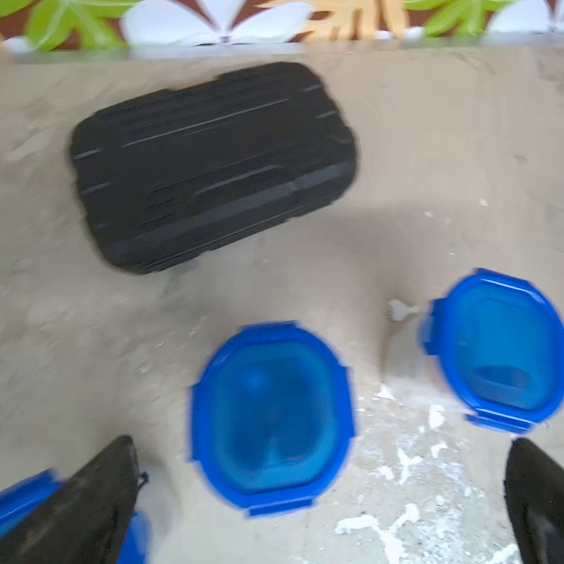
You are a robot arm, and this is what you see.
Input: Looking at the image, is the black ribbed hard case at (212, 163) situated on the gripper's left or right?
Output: Relative to my fingers, the black ribbed hard case at (212, 163) is on my left.
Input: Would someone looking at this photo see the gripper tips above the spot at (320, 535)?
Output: Yes.
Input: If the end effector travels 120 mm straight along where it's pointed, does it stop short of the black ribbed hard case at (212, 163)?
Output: Yes
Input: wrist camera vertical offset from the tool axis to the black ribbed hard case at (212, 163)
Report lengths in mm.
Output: The vertical component of the black ribbed hard case at (212, 163)'s offset from the gripper axis, in the wrist image, is 5 mm up.
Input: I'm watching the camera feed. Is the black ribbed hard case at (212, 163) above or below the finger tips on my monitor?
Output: In the image, the black ribbed hard case at (212, 163) is above the finger tips.
